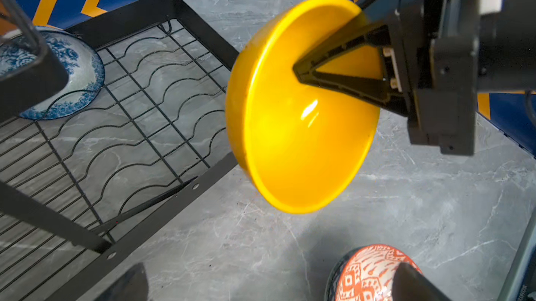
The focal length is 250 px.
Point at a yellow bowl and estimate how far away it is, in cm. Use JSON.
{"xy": [302, 129], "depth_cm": 18.3}
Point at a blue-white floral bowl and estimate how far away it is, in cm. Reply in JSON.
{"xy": [81, 62], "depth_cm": 35.1}
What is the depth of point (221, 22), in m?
0.499
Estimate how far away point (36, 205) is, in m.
0.144
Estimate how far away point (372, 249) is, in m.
0.264
